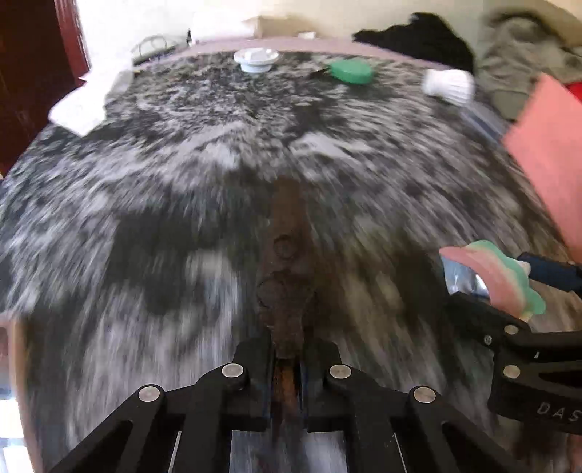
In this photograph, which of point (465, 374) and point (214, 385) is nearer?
point (214, 385)

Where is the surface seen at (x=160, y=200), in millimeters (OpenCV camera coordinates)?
(-91, -29, 160)

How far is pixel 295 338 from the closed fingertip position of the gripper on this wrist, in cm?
3.9

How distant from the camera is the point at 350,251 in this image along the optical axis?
5.50 inches

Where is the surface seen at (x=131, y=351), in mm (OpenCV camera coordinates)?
(-84, 60, 103)

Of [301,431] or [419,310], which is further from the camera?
[419,310]

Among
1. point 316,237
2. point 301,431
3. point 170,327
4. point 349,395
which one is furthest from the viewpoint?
point 316,237

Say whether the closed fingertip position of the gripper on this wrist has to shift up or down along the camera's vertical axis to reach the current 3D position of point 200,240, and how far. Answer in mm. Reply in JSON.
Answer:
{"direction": "up", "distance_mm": 35}

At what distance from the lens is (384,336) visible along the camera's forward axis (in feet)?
0.366

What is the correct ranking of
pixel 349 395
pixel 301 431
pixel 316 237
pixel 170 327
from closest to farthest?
pixel 349 395 < pixel 301 431 < pixel 170 327 < pixel 316 237

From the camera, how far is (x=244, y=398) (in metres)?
0.066

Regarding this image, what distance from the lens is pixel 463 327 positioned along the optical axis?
107mm

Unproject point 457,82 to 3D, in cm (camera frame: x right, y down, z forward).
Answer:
(21.5, -19.8, 19.8)

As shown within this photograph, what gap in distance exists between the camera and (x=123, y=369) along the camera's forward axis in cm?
9.7

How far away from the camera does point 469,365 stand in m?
0.098

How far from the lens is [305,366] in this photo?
80mm

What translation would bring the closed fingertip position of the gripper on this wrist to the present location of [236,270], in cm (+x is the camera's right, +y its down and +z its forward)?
(-2.7, -1.8, 0.2)

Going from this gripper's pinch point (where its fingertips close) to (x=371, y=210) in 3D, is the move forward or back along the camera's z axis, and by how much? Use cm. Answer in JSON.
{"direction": "forward", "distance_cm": 3.0}

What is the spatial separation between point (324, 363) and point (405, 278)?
7.8 centimetres

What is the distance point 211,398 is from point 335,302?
0.263ft

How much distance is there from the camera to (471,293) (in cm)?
10.1

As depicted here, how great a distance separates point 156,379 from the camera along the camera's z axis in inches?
3.78

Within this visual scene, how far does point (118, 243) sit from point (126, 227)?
0.013 metres

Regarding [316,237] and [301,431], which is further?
[316,237]

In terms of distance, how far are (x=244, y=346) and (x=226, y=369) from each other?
16 mm

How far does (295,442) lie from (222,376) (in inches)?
2.16

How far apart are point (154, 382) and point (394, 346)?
4.91 inches
